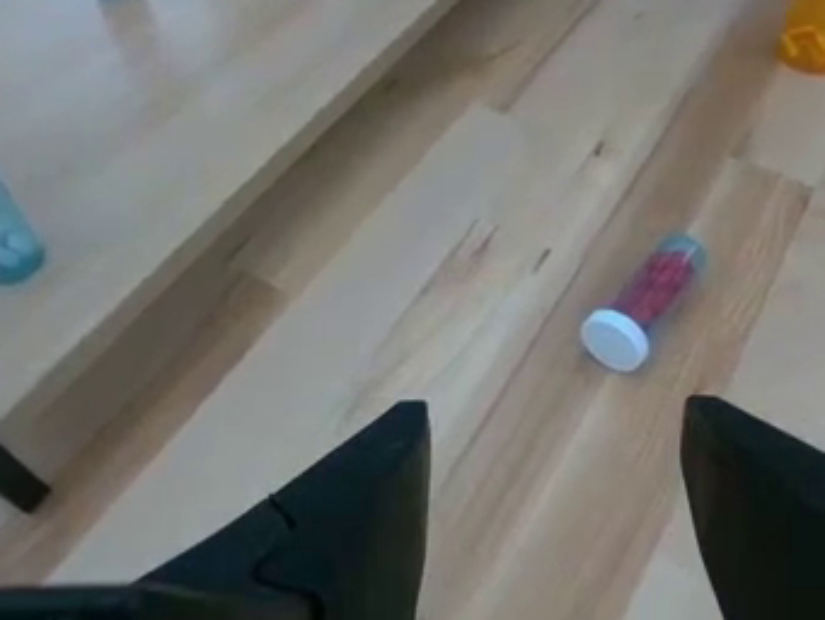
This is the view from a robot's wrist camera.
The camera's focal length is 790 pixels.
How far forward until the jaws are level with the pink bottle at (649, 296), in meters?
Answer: 0.202 m
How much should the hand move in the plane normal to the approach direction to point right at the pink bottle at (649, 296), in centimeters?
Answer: 5.6 cm to the right, then 5.2 cm down
